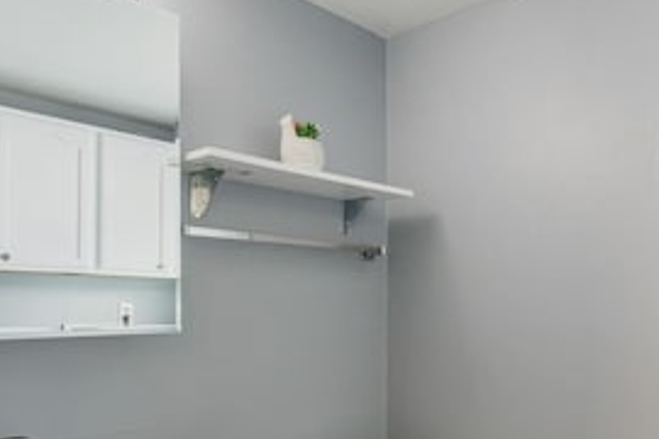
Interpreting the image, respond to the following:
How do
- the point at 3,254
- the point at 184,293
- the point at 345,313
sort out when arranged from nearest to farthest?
1. the point at 3,254
2. the point at 184,293
3. the point at 345,313

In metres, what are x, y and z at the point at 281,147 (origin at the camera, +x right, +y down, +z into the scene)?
(-0.10, -0.18, 1.76)

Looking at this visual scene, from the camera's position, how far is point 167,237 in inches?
63.3

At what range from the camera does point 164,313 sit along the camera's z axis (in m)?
1.57

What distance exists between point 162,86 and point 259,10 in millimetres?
419

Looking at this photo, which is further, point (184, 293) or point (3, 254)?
point (184, 293)

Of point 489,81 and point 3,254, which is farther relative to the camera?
point 489,81

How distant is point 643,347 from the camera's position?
136 cm

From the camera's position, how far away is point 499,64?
5.96 ft

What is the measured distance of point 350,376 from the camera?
195 cm

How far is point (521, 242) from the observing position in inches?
66.1

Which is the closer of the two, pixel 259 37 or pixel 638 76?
pixel 638 76

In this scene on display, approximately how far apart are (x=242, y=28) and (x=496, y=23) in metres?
0.70

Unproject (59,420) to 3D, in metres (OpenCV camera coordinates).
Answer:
(-0.56, 0.45, 1.45)

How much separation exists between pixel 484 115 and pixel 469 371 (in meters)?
0.76

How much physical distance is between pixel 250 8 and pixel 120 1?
1.23 feet

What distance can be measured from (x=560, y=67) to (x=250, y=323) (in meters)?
1.09

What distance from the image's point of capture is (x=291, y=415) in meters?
1.79

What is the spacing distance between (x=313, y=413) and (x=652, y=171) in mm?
1162

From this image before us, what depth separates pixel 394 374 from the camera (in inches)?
78.9

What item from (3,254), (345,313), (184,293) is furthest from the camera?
(345,313)

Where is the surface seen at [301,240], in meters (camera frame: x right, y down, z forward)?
(-0.06, 0.07, 1.79)

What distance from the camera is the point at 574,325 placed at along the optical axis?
1.52 m
